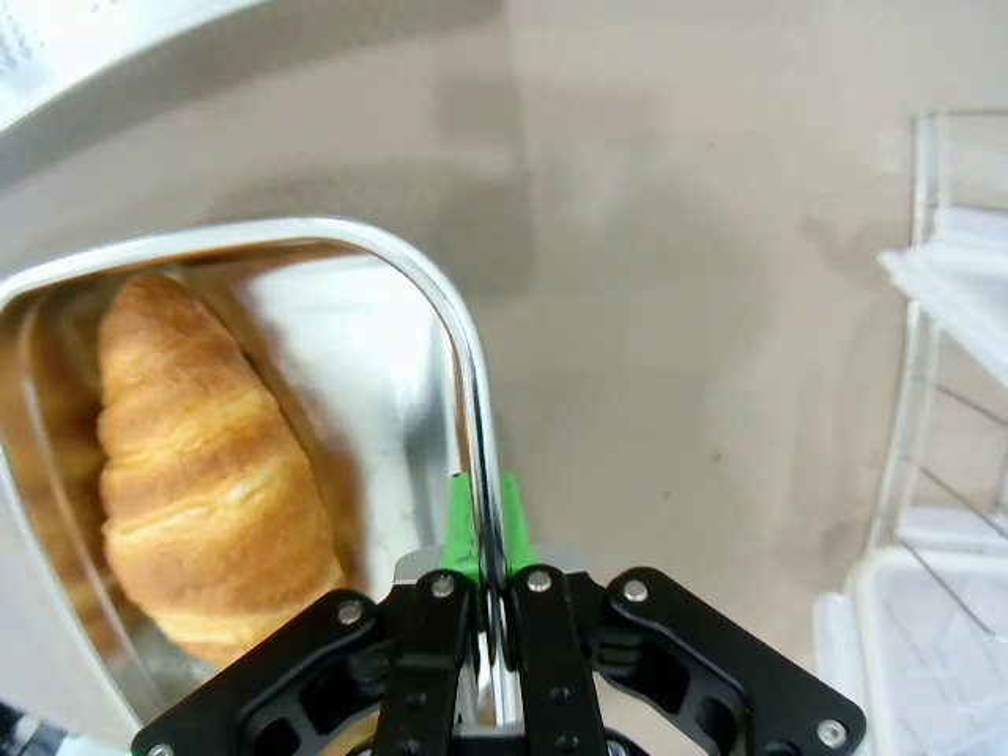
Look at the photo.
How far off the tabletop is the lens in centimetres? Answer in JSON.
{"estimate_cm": 21.2}
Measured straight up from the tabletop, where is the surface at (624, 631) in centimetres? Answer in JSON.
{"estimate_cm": 13.4}
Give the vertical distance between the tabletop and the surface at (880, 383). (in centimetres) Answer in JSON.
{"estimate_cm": 0.0}
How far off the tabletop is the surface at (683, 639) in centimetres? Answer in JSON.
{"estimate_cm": 14.1}
